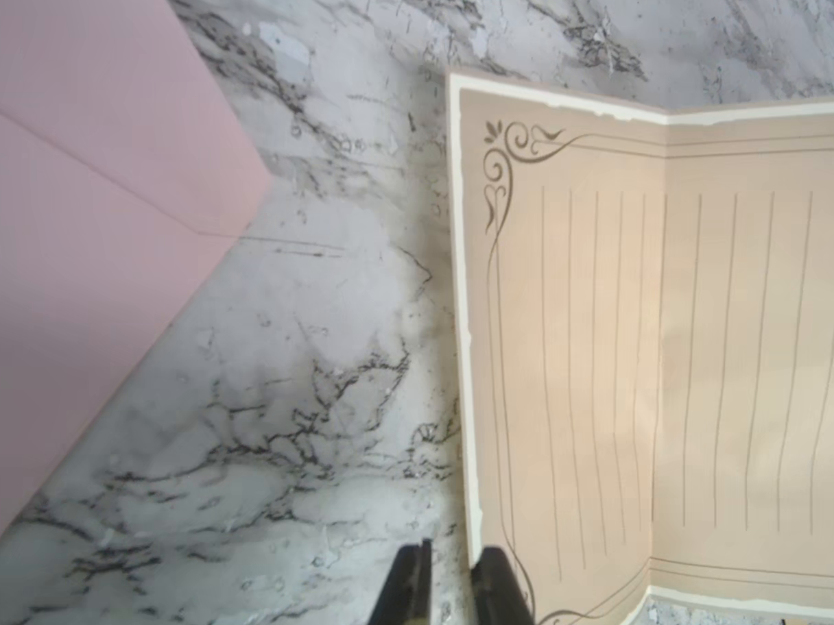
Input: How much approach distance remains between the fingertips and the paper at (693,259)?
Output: 96 mm.
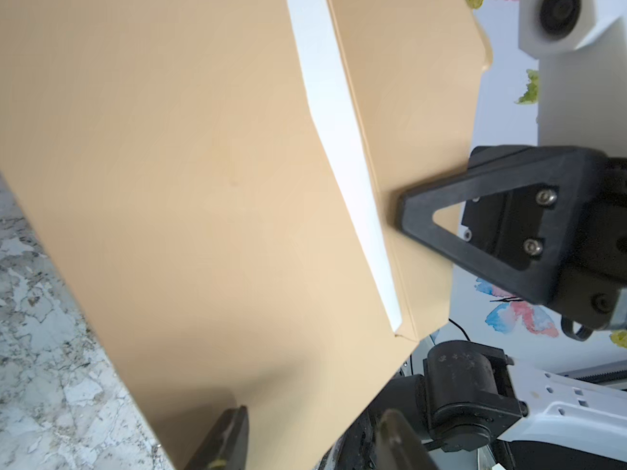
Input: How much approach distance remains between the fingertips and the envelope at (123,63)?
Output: 11 mm.
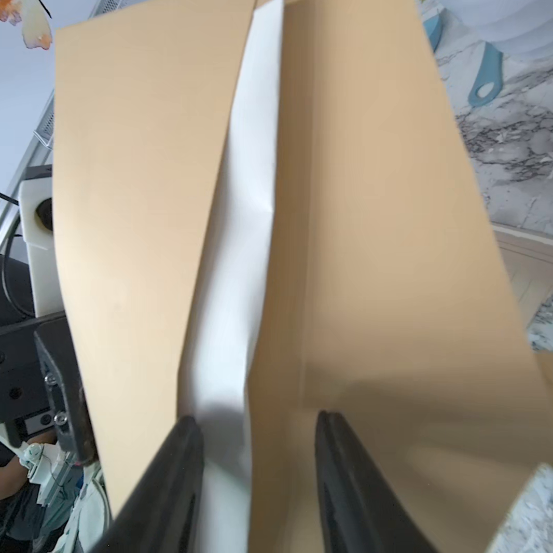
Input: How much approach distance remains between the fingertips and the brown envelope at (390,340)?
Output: 5 mm.
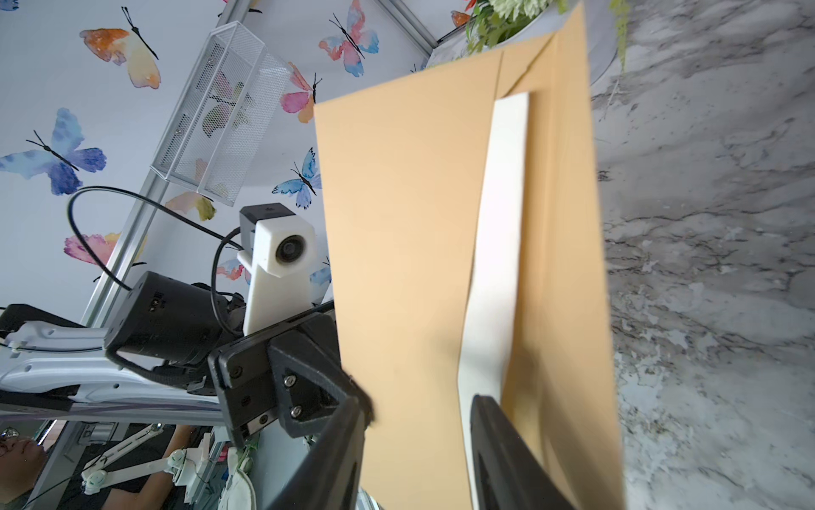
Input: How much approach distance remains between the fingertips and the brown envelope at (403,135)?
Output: 45 mm.
